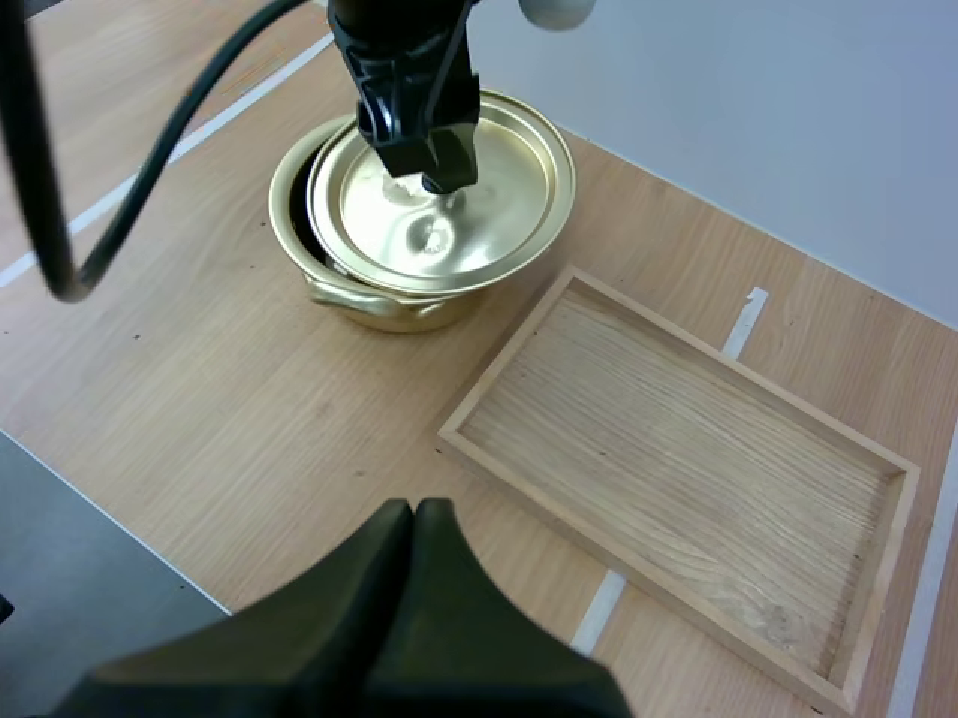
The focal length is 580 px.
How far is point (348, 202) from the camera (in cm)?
36.0
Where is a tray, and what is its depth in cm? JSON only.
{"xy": [704, 448], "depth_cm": 37.3}
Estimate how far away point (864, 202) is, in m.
0.415
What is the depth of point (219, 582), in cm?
31.8
